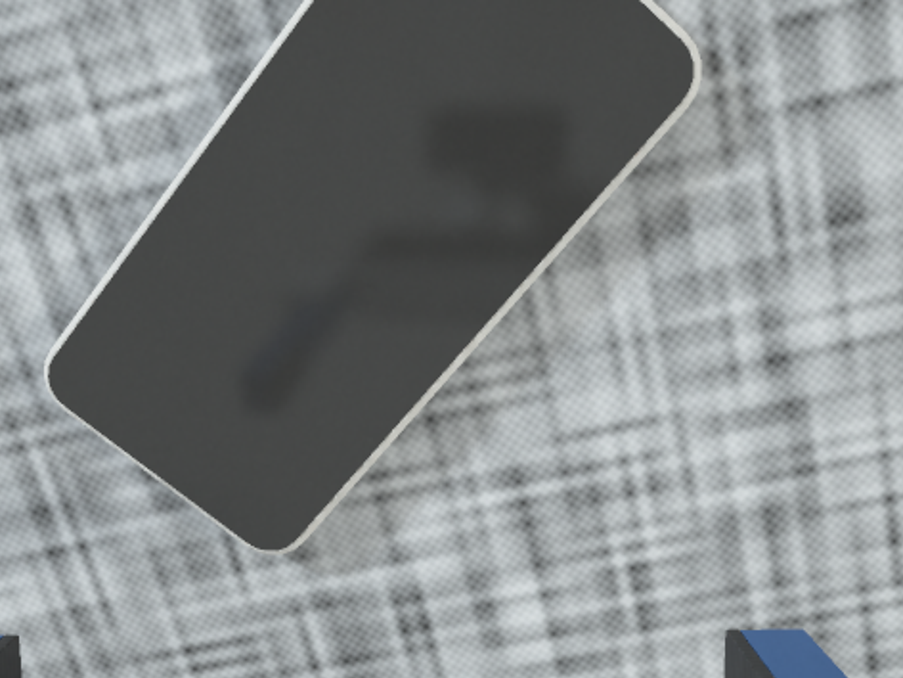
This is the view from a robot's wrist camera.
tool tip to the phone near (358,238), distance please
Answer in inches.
Roughly 3.6 inches
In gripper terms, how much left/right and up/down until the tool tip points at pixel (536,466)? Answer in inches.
Right: 1.3 inches, up: 0.5 inches
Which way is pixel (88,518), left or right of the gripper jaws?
Left
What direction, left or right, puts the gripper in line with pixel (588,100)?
Right
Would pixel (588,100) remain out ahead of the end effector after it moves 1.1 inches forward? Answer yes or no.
Yes
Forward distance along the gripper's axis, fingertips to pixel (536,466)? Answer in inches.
Roughly 2.9 inches
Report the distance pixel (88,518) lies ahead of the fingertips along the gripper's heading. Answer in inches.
Roughly 3.2 inches
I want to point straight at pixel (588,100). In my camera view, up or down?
Up
